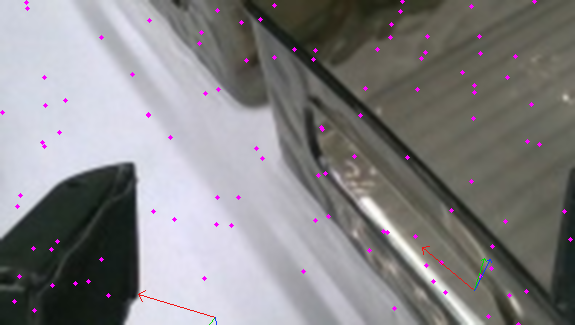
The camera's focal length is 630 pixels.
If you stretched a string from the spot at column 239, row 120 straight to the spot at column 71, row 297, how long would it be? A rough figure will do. Roughly 19 centimeters
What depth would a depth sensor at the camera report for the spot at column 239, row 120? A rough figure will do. Roughly 26 centimeters
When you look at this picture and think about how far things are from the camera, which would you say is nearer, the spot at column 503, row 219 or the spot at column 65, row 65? The spot at column 503, row 219
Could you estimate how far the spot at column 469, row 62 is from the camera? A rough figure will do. Roughly 26 centimeters
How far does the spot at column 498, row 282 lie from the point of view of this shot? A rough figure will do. Roughly 13 centimeters
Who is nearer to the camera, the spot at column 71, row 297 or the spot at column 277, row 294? The spot at column 71, row 297
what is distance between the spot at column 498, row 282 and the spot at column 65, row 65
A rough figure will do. Roughly 23 centimeters
